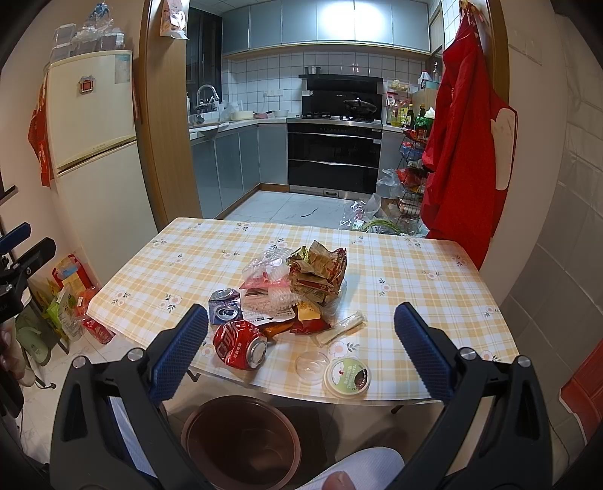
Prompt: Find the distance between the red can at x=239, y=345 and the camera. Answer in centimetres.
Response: 39 cm.

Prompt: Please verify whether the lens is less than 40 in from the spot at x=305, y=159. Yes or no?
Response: No.

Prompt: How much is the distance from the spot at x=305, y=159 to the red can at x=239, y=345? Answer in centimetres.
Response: 208 cm.

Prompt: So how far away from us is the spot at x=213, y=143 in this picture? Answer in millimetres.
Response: 1531 mm.

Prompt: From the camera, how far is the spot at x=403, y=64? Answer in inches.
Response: 70 in.

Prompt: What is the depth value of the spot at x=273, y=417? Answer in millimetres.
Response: 423 mm.

